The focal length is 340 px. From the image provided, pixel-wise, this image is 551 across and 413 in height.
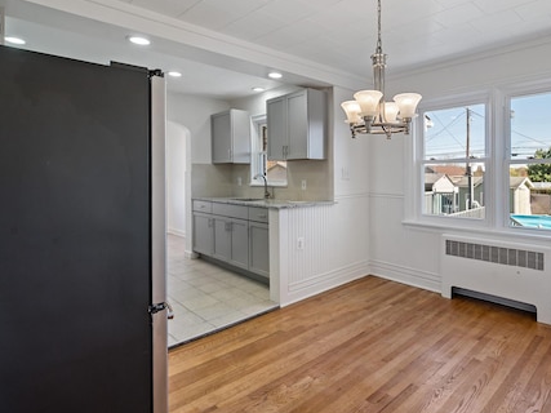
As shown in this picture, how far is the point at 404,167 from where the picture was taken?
12.9ft

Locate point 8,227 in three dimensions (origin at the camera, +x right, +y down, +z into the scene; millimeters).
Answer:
(-913, 65, 1374)

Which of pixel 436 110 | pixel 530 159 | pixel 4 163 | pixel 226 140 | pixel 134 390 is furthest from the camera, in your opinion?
pixel 226 140

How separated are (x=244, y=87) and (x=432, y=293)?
3623 millimetres

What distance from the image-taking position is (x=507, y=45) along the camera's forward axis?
2.85 metres

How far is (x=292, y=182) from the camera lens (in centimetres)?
477

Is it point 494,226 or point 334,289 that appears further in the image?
point 334,289

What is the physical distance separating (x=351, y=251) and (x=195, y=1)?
3.14 m

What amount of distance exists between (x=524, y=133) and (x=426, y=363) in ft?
7.70

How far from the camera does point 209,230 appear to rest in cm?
525

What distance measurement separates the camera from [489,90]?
3.11 m

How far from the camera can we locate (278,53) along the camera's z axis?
3.31 meters

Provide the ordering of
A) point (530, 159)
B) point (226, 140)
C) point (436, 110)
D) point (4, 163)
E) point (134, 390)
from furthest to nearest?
point (226, 140)
point (436, 110)
point (530, 159)
point (134, 390)
point (4, 163)

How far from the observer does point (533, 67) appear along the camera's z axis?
2.76 m

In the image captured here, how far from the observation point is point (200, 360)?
273 centimetres

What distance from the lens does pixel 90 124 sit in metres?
1.49

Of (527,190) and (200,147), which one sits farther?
(200,147)

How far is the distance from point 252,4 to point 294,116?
1.75 metres

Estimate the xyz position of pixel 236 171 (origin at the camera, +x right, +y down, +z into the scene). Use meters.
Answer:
(-0.61, -0.63, 6.04)

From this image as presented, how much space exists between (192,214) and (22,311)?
433 cm

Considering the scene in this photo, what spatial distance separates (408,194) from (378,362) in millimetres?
2108

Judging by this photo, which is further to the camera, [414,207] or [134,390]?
[414,207]

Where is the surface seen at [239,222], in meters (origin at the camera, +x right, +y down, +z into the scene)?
(-0.42, 0.19, 4.55)
